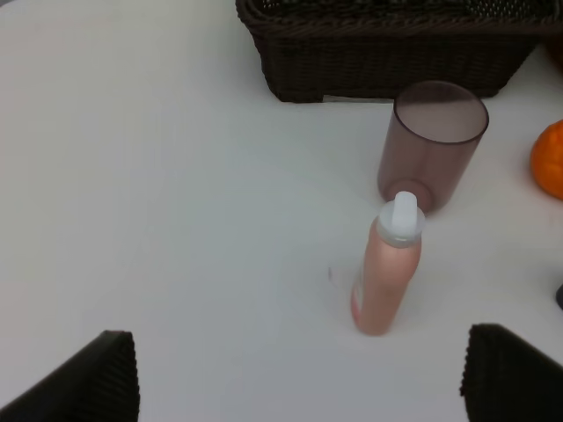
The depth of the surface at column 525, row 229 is 46.1 centimetres.
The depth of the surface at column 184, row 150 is 49.7 centimetres.
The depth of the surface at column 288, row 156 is 49.9 centimetres.
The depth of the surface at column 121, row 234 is 43.9 centimetres.
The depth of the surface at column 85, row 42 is 58.3 centimetres.
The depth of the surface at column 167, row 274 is 41.9 centimetres.
